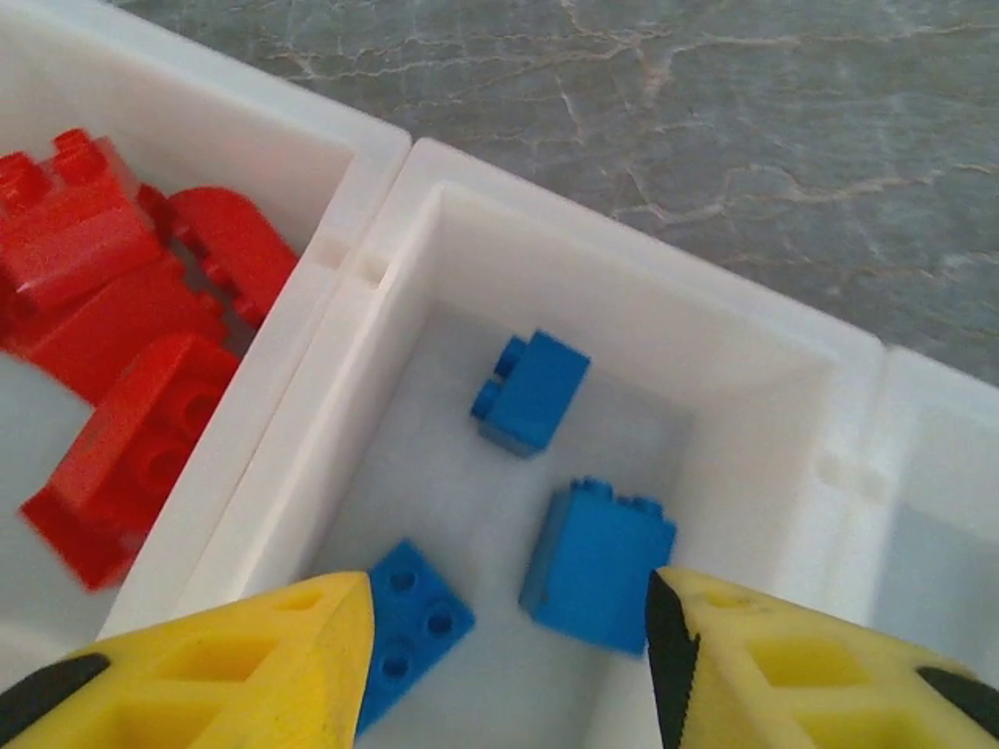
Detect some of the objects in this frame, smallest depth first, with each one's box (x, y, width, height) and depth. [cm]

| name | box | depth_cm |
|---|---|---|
| red toy brick | [45, 335, 192, 203] | 14.3 |
| white plastic bin | [178, 140, 821, 609] | 14.7 |
| red toy brick | [0, 130, 164, 195] | 14.9 |
| white plastic bin | [0, 0, 411, 687] | 15.2 |
| red toy brick | [0, 256, 228, 150] | 15.3 |
| red toy brick | [20, 488, 120, 103] | 16.8 |
| blue toy brick | [520, 477, 156, 178] | 16.9 |
| blue toy brick | [357, 540, 118, 195] | 17.3 |
| blue toy brick | [471, 331, 119, 126] | 17.6 |
| red toy brick | [169, 187, 128, 141] | 17.6 |

